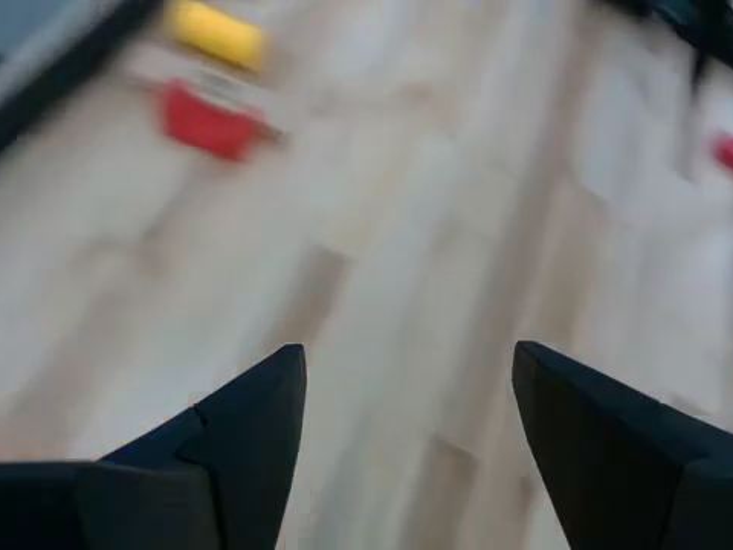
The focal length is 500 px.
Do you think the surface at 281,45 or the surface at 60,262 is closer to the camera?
The surface at 60,262.
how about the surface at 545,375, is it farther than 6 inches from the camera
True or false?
False.
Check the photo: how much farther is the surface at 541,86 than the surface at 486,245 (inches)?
3.7 inches.
